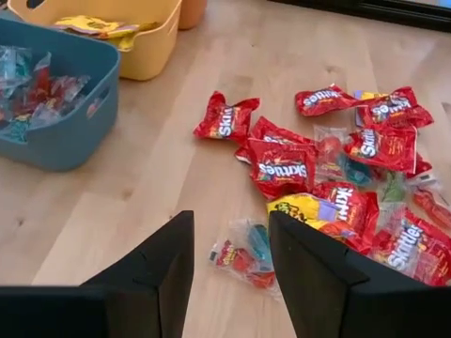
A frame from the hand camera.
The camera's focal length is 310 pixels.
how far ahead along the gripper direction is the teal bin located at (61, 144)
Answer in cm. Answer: 17
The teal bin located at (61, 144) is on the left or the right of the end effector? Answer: left
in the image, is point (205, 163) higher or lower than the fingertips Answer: Higher.
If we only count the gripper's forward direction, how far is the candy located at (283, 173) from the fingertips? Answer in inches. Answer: 8
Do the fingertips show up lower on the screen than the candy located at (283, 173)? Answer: Yes.
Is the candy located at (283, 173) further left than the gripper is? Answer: No.
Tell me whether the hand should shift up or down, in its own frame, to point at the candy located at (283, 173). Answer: down
